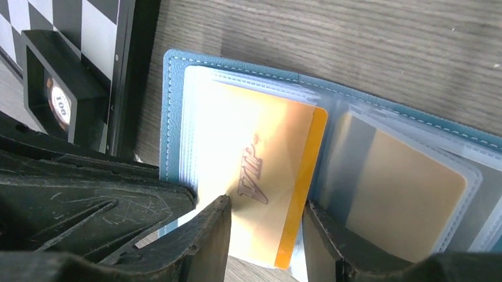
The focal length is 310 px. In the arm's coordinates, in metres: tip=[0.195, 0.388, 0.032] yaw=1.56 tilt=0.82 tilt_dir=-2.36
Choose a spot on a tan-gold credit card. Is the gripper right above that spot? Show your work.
Tan-gold credit card: at (263, 129)
Going straight down, the gripper lands at: (266, 206)
Error right in the image ≈ 0.005 m
Error up in the image ≈ 0.039 m
Image right, in the arm's axes = (cos(yaw), sin(yaw)) = (cos(1.56), sin(1.56)) = (0.011, 1.000)
Image up, in the arm's axes = (-sin(yaw), cos(yaw)) = (-1.000, 0.011)
Move = error right × image right + error up × image up = 0.005 × (0.011, 1.000) + 0.039 × (-1.000, 0.011) = (-0.039, 0.005) m
Goal = tip + move = (0.195, 0.388) + (-0.039, 0.005) = (0.156, 0.393) m
Length of the move = √((-0.039)² + 0.005²) = 0.039 m
Lined up (within 0.02 m)? 0.039 ≥ 0.02, so no
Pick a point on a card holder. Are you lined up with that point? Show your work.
Card holder: at (336, 97)
Going straight down, the gripper lands at: (266, 206)
Error right in the image ≈ 0.027 m
Error up in the image ≈ 0.052 m
Image right, in the arm's axes = (cos(yaw), sin(yaw)) = (cos(1.56), sin(1.56)) = (0.011, 1.000)
Image up, in the arm's axes = (-sin(yaw), cos(yaw)) = (-1.000, 0.011)
Move = error right × image right + error up × image up = 0.027 × (0.011, 1.000) + 0.052 × (-1.000, 0.011) = (-0.052, 0.028) m
Goal = tip + move = (0.195, 0.388) + (-0.052, 0.028) = (0.143, 0.416) m
Length of the move = √((-0.052)² + 0.028²) = 0.059 m
Lined up (within 0.02 m)? 0.059 ≥ 0.02, so no
